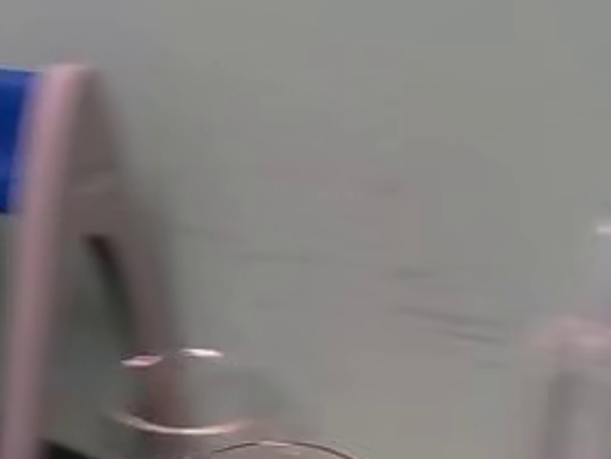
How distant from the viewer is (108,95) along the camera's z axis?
50.6cm

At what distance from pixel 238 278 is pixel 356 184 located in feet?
0.307

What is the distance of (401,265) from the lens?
1.446ft

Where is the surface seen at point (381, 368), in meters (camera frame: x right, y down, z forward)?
(0.039, 0.072, 0.459)

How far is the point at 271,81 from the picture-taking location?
0.452 meters

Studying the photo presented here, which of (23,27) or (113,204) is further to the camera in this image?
(23,27)

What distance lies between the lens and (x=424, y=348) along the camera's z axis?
445 mm

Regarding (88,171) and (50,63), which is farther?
(50,63)

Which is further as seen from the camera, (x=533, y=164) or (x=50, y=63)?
(x=50, y=63)

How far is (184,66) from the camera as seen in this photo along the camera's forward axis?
0.476 m

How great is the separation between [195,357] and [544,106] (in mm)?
221

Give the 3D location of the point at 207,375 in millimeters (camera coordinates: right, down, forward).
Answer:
(-54, 79, 474)

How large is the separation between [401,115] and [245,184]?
9.8 centimetres

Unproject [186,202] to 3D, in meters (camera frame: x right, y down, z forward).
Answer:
(-0.067, -0.015, 0.497)

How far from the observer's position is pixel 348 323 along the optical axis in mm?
463

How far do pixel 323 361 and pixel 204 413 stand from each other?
0.230 feet

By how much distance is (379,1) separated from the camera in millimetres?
413

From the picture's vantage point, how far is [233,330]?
0.502 meters

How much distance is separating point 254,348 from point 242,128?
12.4cm

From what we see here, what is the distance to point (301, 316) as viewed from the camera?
477mm

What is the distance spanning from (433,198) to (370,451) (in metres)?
0.146
